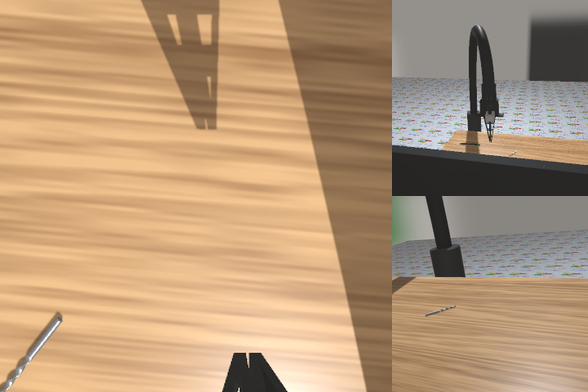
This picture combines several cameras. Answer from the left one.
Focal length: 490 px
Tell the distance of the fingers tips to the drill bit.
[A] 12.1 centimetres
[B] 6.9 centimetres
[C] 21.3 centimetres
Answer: A
